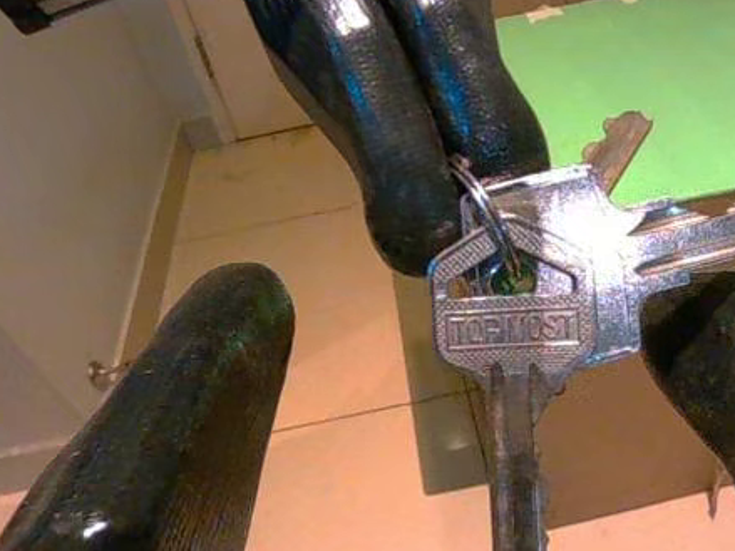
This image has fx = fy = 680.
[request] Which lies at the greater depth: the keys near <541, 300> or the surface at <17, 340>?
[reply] the surface at <17, 340>
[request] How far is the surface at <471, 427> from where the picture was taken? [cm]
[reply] 95.0 cm
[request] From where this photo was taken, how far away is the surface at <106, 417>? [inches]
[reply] 2.7 in
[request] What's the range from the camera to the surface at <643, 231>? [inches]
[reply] 3.5 in
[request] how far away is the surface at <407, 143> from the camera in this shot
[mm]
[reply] 101 mm
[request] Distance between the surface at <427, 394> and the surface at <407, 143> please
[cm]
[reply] 91.9 cm
